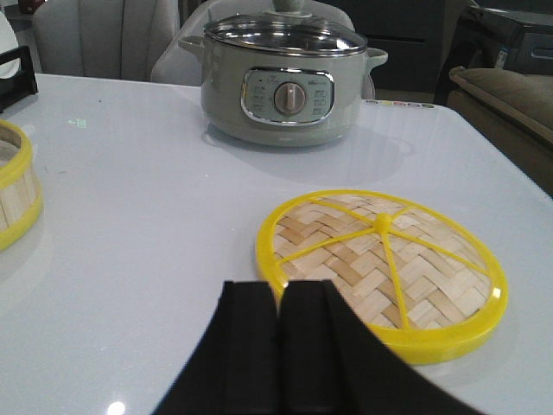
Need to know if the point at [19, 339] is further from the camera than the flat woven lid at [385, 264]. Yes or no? No
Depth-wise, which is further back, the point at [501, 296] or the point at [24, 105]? The point at [24, 105]
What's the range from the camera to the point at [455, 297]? 0.34 metres
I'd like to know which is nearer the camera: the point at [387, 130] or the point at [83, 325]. The point at [83, 325]
